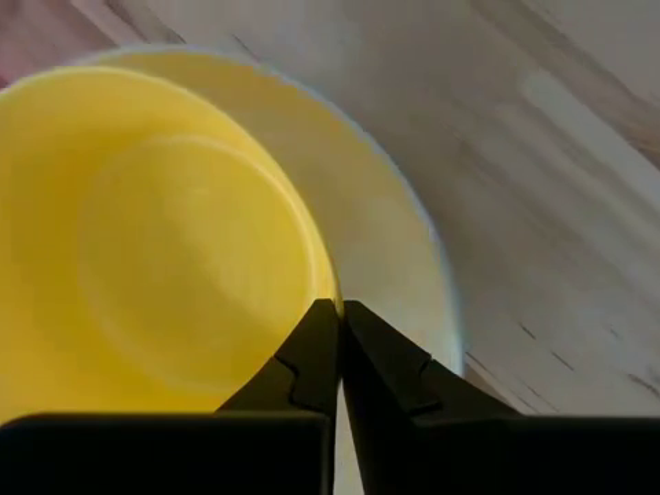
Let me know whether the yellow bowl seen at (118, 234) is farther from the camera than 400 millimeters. no
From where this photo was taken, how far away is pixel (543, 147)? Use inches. Pixel (543, 147) sits about 6.3 inches away.
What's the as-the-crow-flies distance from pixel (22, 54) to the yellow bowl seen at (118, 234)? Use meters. Around 0.121 meters, point to point.
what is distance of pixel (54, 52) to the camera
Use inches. About 7.7 inches from the camera.
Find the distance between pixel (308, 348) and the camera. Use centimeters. About 7.8 centimeters from the camera.
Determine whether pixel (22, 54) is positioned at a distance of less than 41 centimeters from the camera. yes
